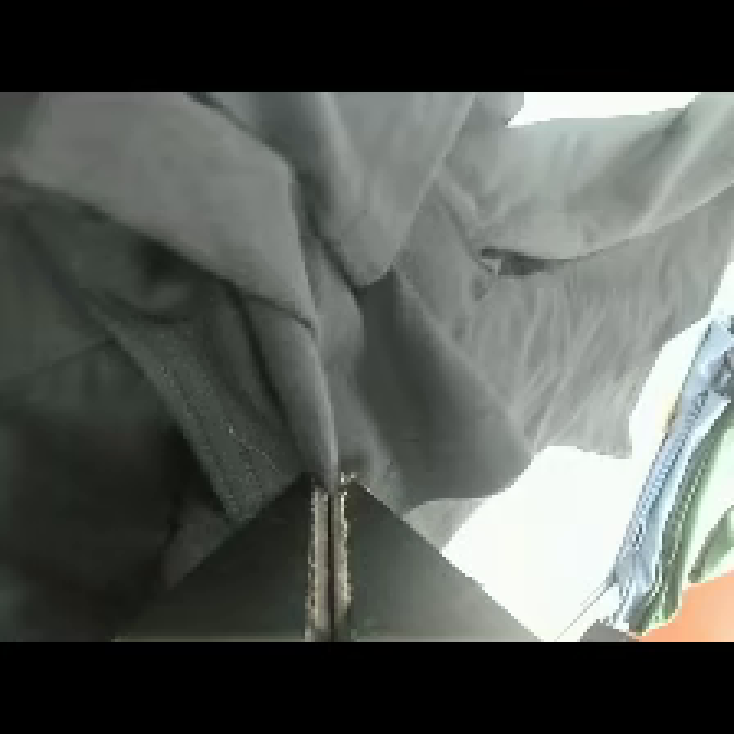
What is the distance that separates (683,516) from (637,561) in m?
0.07

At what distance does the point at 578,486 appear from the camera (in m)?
0.55

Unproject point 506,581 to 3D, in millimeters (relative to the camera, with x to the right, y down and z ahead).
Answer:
(106, 131, 509)

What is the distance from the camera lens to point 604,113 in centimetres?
35.8

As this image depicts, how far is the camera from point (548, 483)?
1.644ft

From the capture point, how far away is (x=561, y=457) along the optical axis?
1.637 feet

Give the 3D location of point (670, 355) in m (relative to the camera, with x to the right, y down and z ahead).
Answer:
(0.255, -0.019, 0.612)

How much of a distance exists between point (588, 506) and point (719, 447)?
0.23 meters

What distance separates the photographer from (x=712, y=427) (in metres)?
0.73

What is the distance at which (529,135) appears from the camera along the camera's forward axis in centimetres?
30.7

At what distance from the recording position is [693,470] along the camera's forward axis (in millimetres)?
747

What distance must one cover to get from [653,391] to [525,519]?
192 mm

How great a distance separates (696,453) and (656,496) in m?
0.05

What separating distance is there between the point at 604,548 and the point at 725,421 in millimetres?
173

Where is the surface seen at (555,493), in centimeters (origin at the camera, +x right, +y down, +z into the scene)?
(14.1, 7.5, 52.0)

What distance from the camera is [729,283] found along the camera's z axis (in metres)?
0.65

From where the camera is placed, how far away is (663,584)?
0.81 meters
